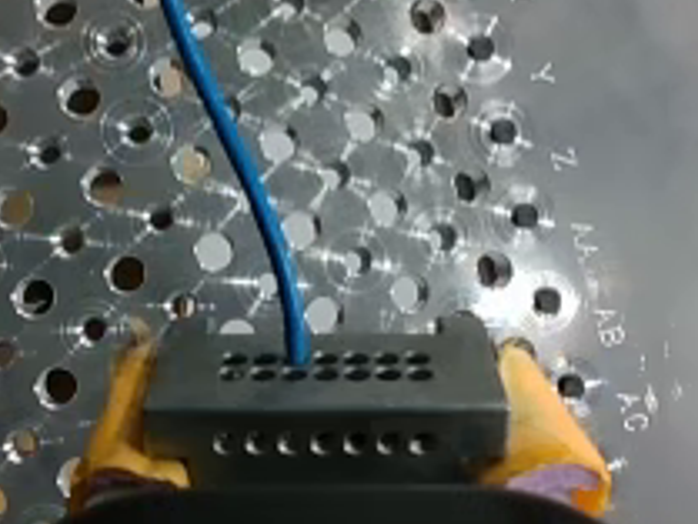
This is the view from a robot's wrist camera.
What is the depth value of the black connector seen at (332,402)? (Unit: centimeters)
Answer:
10.8 cm
From this vantage point, how far off is point (265,282)? (Unit: centimeters)
Answer:
22.2 cm
Point (562,165) — depth? (Unit: centimeters)
Answer:
23.3 cm
For this image, determine the depth of point (362,228). (Unit: centimeters)
Answer:
22.6 cm
